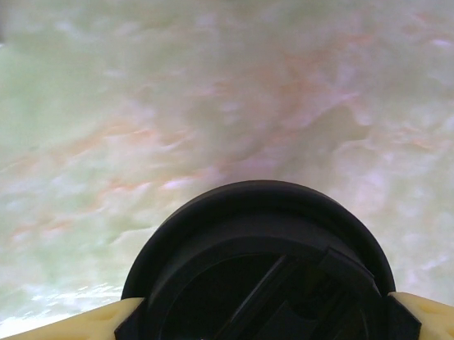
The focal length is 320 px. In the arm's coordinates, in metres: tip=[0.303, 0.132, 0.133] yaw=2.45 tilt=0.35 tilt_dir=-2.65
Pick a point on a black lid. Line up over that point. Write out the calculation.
Black lid: pixel (263, 279)
Spot straight below the gripper: (266, 311)
Gap right in the picture: about -0.001 m
Gap up in the picture: about 0.011 m
Picture right, in the arm's axes = (cos(yaw), sin(yaw)) = (cos(2.45), sin(2.45)) = (-0.770, 0.638)
Picture up, in the arm's axes = (-sin(yaw), cos(yaw)) = (-0.638, -0.770)
Move = gap right * picture right + gap up * picture up = -0.001 * (-0.770, 0.638) + 0.011 * (-0.638, -0.770) = (-0.006, -0.009) m
Goal = tip + move = (0.303, 0.132) + (-0.006, -0.009) = (0.297, 0.123) m
Distance to move = sqrt((-0.006)^2 + (-0.009)^2) = 0.011 m
Lined up before moving (within 0.02 m)? 0.011 < 0.02, so yes
